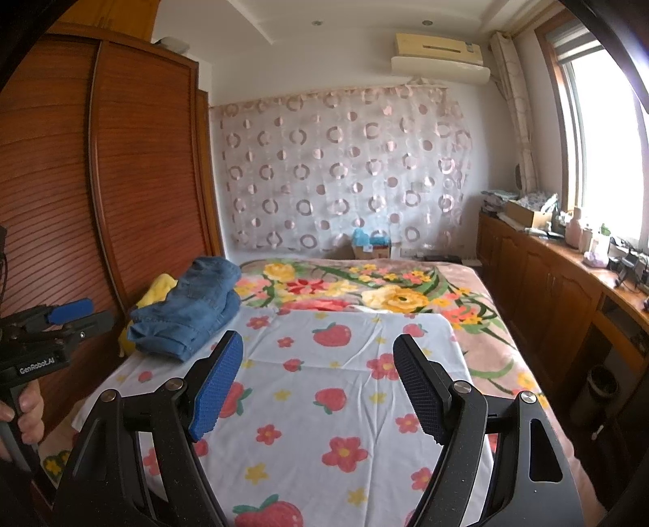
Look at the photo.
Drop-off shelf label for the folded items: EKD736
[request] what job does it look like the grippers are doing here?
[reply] It looks like they're folding laundry on a bed.
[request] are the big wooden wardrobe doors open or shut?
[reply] shut
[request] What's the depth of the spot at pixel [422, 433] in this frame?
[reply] The camera sees the spot at pixel [422, 433] at a depth of 25.3 centimetres.
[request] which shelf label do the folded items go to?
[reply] They go to shelf label EKD736.
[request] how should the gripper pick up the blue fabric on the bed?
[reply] Pinch it gently through all its layers and lift slowly so it doesn't come undone.
